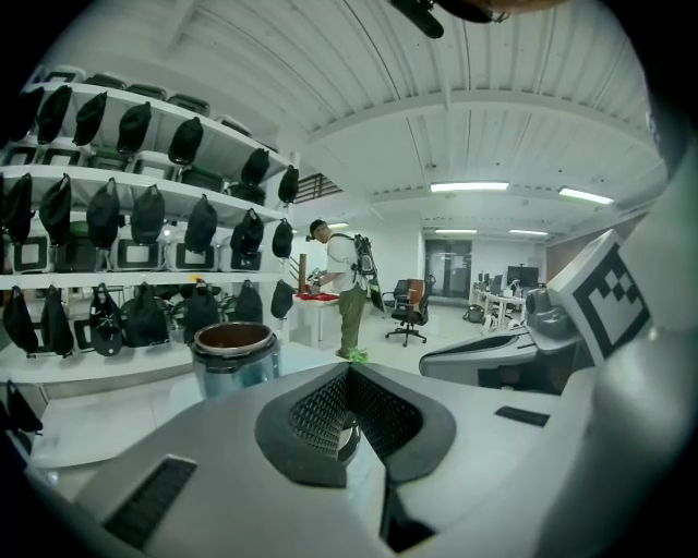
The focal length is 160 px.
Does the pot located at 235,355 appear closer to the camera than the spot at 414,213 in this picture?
Yes
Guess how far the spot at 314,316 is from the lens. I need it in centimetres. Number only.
153
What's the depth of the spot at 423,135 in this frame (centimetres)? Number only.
159
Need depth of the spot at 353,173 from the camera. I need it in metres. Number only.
2.68
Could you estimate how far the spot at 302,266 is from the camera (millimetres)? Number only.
4424
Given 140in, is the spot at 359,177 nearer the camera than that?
Yes
